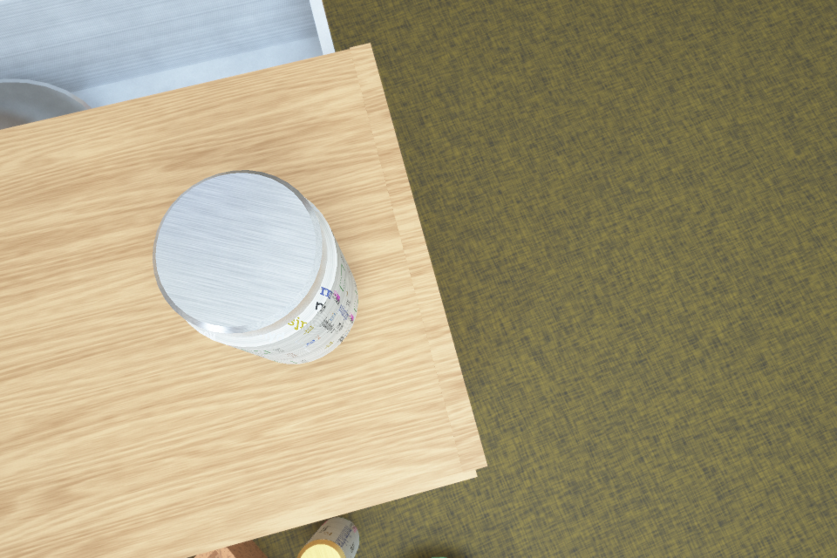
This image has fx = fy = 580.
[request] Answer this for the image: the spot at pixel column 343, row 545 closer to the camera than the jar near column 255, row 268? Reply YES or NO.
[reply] NO.
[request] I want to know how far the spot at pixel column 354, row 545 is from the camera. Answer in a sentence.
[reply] Along the camera's viewing axis, the spot at pixel column 354, row 545 is 65.3 centimeters out.
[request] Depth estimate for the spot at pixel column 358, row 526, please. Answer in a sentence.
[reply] The spot at pixel column 358, row 526 is at a depth of 71.3 centimeters.
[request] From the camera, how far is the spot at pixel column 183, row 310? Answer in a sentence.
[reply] The image puts the spot at pixel column 183, row 310 at a depth of 19.4 centimeters.
